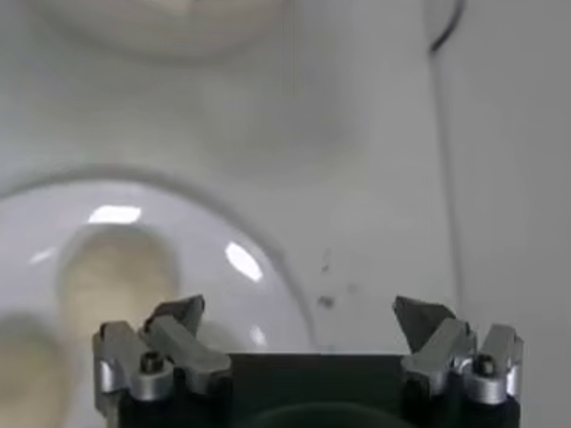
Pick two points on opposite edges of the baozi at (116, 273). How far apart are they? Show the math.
True size ≈ 8.5 cm
Opposite edges: (57, 291), (175, 256)
Size in the image = √((175 - 57)² + (291 - 256)²) = 123 px
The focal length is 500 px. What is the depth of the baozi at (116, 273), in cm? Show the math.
Depth = focal length × true size / size in the image = 500 × 8.5 / 123 = 34.6 cm
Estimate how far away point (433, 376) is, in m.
0.144
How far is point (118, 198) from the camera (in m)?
0.372
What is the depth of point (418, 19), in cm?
57.1
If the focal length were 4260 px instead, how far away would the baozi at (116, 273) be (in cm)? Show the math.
Depth = focal length × true size / size in the image = 4260 × 8.5 / 123 = 294.4 cm
